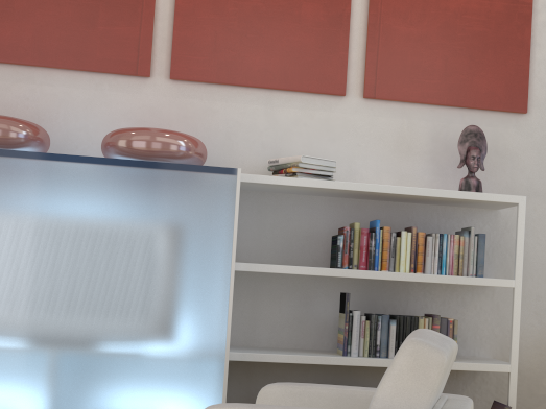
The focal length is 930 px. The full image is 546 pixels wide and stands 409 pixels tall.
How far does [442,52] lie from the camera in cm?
546

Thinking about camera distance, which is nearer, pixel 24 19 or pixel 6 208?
pixel 6 208

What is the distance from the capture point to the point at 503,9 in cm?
551

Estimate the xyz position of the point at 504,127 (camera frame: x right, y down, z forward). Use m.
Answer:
(1.39, -0.46, 5.50)

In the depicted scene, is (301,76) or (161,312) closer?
(161,312)

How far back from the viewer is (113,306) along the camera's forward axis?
4.53m

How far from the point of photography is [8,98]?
524 cm

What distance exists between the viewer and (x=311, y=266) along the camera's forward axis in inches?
210

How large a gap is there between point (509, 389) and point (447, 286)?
753mm

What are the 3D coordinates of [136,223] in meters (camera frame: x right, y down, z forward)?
(-0.66, 0.10, 4.58)

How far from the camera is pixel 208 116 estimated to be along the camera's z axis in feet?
17.5

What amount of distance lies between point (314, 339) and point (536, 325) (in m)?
1.34

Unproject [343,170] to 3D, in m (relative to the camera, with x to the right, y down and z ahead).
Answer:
(0.41, -0.20, 5.39)

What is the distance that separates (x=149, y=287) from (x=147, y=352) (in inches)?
12.3

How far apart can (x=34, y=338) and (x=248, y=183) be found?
1.32 m

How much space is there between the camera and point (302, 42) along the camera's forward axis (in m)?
5.38

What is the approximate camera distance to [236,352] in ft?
15.8

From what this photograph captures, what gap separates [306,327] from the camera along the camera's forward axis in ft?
17.4

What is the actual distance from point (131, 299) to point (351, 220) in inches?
57.1

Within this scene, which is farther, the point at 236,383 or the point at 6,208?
the point at 236,383

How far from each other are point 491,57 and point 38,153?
8.76 feet
